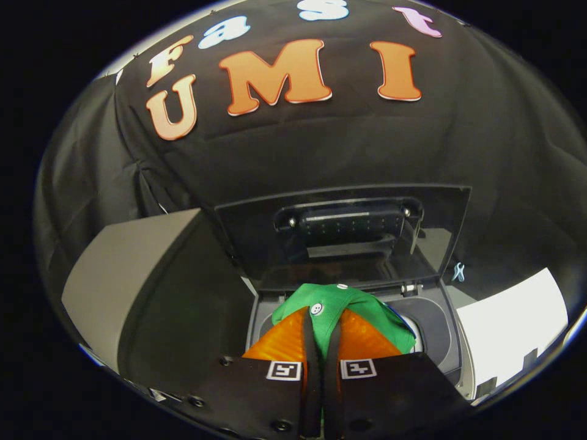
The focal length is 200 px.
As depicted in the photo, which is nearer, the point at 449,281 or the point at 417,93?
the point at 417,93

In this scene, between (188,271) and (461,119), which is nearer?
(188,271)

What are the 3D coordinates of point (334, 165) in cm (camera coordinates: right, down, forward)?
(14.3, -22.7, 68.7)

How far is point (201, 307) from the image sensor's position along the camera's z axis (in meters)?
0.23

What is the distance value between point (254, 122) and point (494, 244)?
1.34 m

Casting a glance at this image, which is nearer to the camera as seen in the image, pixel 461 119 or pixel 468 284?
pixel 461 119

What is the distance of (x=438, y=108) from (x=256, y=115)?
2.187ft

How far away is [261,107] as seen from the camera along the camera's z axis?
0.60 metres

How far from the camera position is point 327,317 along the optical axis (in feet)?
0.37

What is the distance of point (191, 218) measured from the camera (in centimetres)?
25.7

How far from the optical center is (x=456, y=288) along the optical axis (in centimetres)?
91.8

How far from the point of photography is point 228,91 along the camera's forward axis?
0.57 m

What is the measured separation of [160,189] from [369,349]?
1.28 metres

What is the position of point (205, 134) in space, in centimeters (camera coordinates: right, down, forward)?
(-37.4, -40.0, 70.3)

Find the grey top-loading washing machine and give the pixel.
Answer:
(436,333)

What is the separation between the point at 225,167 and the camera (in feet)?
2.59

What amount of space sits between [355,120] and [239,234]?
581 millimetres

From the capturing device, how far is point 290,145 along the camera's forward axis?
2.203 feet
